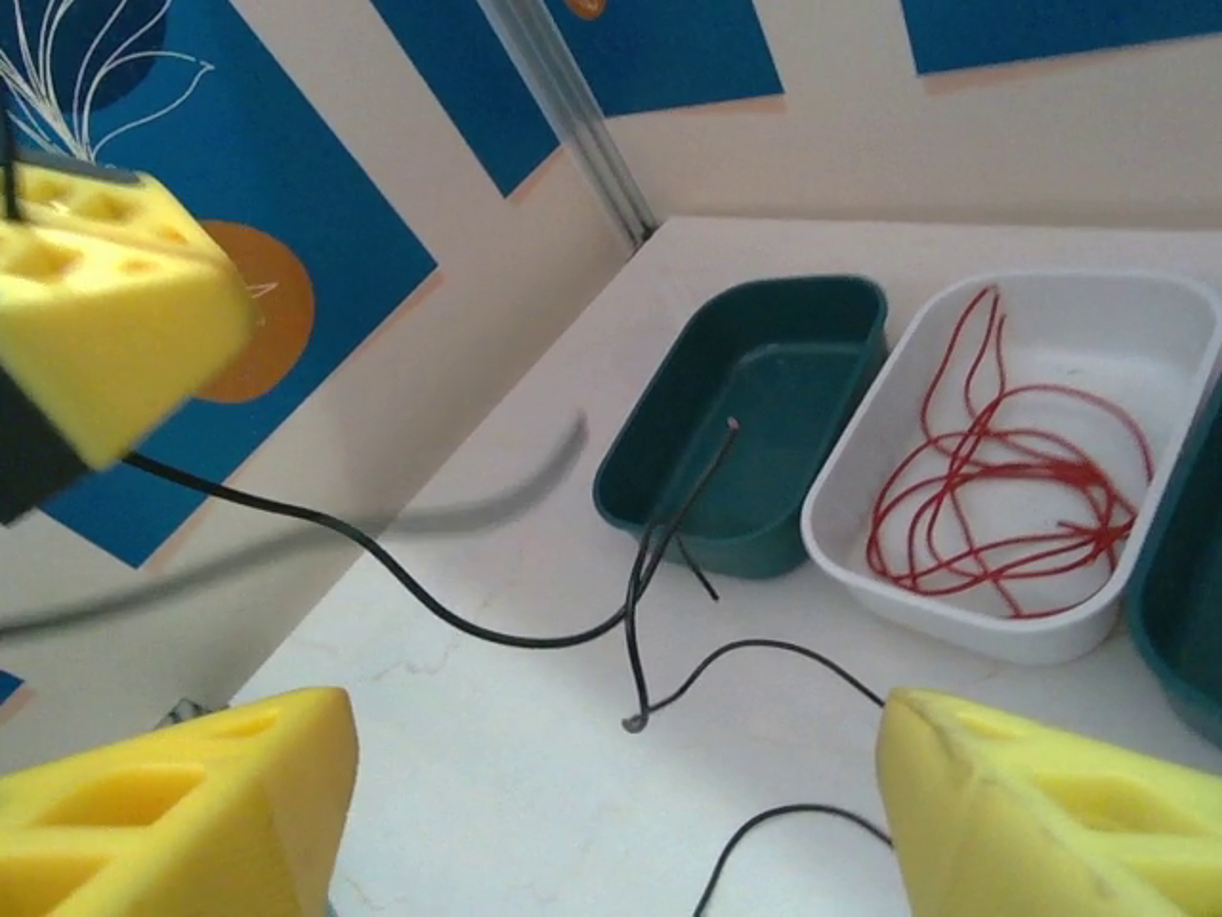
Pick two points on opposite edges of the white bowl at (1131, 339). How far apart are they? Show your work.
Physical size ≈ 16.7 cm
Edges: (874, 383), (1160, 498)
Size in pixels = √((1160 - 874)² + (498 - 383)²) = 308 px
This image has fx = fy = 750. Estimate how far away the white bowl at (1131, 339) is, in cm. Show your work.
Depth = focal length · physical size / size in pixels = 750 · 16.7 / 308 = 40.7 cm
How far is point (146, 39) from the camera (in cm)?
58.4
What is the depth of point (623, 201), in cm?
90.0
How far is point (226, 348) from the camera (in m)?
0.14
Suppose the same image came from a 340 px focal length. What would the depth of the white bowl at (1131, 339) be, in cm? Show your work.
Depth = focal length · physical size / size in pixels = 340 · 16.7 / 308 = 18.4 cm
